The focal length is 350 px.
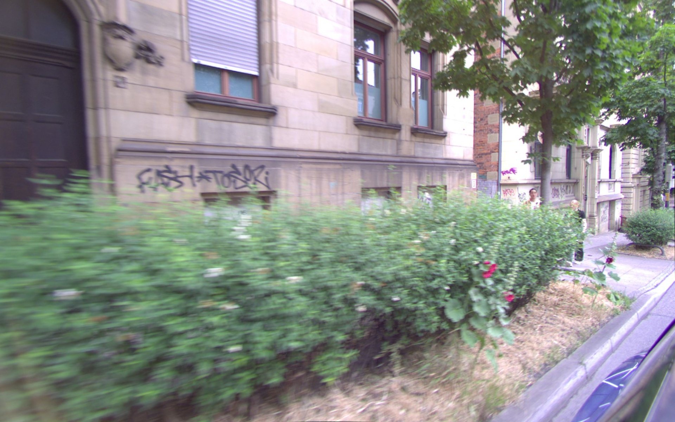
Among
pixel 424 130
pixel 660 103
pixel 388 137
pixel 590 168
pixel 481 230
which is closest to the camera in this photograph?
pixel 481 230

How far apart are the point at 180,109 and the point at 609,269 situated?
366 inches

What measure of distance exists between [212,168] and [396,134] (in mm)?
3955

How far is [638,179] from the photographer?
22.8 meters

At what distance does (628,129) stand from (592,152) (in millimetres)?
5449

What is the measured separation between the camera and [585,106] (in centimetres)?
463

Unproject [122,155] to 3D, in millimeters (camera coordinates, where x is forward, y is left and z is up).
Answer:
(3930, 2375, 557)

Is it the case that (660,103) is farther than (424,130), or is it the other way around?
(660,103)

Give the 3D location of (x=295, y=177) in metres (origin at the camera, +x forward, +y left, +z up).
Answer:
(5.44, 0.59, 0.45)

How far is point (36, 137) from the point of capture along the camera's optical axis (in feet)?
12.5

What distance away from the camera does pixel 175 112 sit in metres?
4.38

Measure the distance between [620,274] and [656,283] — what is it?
806 mm

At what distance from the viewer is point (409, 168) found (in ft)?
23.9

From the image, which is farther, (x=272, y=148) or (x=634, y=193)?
(x=634, y=193)

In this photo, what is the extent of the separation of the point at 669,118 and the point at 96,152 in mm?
17253

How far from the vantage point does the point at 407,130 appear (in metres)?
7.34

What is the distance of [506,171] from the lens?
37.5ft

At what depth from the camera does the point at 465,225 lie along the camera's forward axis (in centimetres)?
276

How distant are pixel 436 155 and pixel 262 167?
4.54 metres

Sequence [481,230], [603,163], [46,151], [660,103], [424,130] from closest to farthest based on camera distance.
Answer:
[481,230] → [46,151] → [424,130] → [660,103] → [603,163]

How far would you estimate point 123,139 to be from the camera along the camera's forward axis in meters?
4.02

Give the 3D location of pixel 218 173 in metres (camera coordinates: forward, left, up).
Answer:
(4.67, 1.53, 0.43)

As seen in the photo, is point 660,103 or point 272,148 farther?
point 660,103
